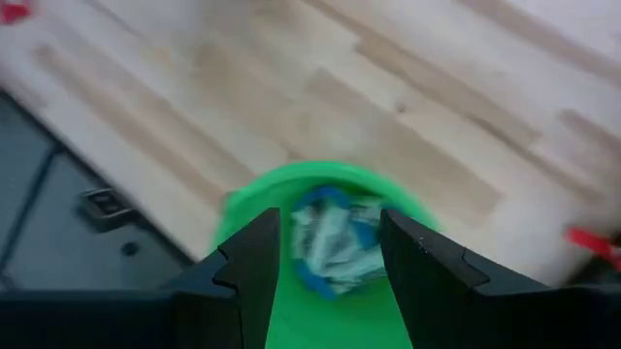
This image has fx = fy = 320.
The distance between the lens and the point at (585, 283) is 0.273 m.
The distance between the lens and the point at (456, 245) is 0.076 m.
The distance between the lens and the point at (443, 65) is 0.288 m.
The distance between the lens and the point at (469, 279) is 0.061 m.
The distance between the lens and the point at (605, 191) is 0.263 m.
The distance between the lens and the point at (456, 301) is 0.062 m.
